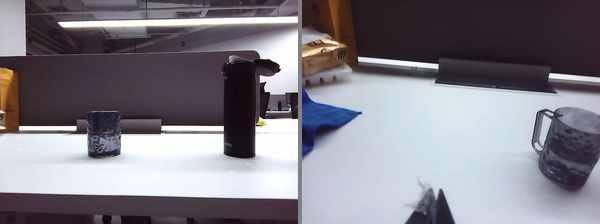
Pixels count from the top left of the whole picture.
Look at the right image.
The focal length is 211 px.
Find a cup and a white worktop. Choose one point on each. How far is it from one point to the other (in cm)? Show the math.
Cup: pixel (569, 147), depth ≈ 28.5 cm
White worktop: pixel (442, 135), depth ≈ 41.0 cm
Gap in the image plane ≈ 17.9 cm
Depth gap = 41.0 - 28.5 = 12.5 cm
Distance = sqrt(gap in the image plane^2 + depth gap^2) = sqrt(17.9^2 + 12.5^2) = 21.8 cm
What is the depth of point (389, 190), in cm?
29.0
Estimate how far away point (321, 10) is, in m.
0.59
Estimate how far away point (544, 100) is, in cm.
58.8
